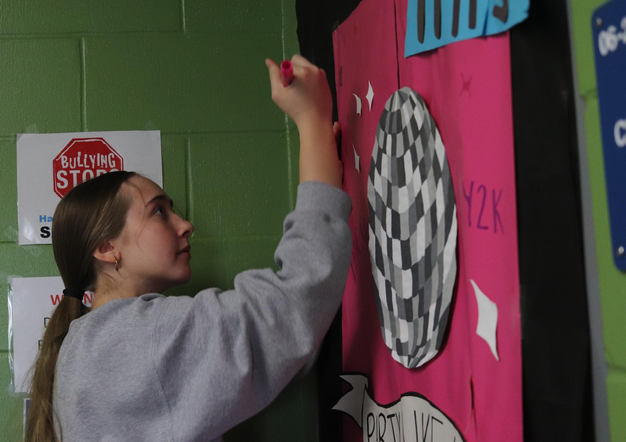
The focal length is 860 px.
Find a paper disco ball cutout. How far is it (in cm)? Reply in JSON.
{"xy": [410, 230], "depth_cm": 120.4}
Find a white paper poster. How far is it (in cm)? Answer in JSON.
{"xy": [74, 168], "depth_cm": 175.1}
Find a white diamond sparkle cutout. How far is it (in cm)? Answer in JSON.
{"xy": [486, 318], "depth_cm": 104.4}
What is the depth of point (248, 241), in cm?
178.9
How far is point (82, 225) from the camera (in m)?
1.458
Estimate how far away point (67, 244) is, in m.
1.472
